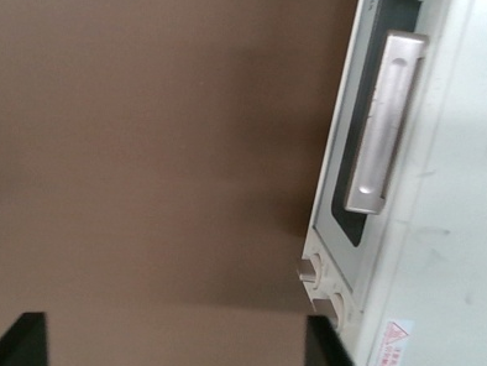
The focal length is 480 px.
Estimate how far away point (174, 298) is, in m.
0.586
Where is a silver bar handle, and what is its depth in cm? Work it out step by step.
Position in the image: (402, 55)
Endpoints: (361, 212), (408, 33)
Apparent size = sqrt((408 - 361)**2 + (212 - 33)**2) = 185 px
Real size ~ 13.3 cm
Depth = focal length * real size / apparent size = 480 * 13.3 / 185 = 34.5 cm
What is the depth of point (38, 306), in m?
0.575
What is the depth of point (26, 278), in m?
0.563
